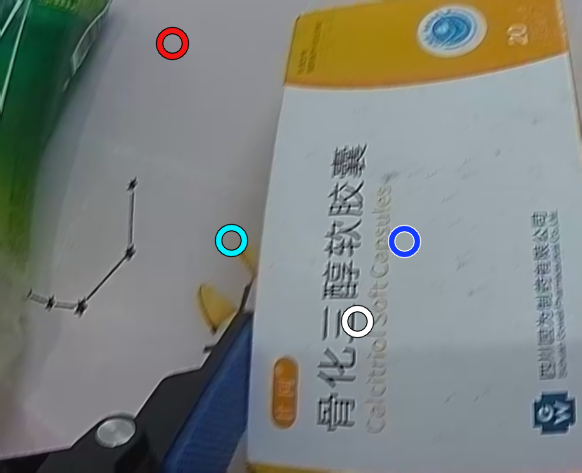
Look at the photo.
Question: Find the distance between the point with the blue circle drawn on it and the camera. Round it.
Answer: ~10 centimetres

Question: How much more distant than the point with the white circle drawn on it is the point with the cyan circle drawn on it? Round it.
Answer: ~6 centimetres

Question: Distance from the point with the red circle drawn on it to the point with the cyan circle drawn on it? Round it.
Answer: ~9 centimetres

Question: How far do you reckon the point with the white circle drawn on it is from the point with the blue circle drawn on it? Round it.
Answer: ~2 centimetres

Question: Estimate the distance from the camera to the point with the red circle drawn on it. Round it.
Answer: ~20 centimetres

